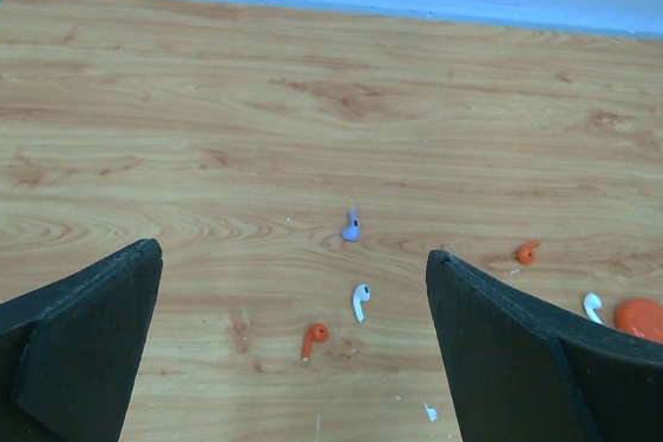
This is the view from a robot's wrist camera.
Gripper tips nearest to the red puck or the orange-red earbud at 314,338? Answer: the orange-red earbud
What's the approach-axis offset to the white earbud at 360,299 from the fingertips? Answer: Roughly 4.5 in ahead of the tips.
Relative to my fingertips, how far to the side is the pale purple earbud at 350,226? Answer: 2.0 in to the right or so.
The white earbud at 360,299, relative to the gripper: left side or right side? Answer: My answer: right.
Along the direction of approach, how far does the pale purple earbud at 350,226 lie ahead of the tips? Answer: Around 7.2 in forward.
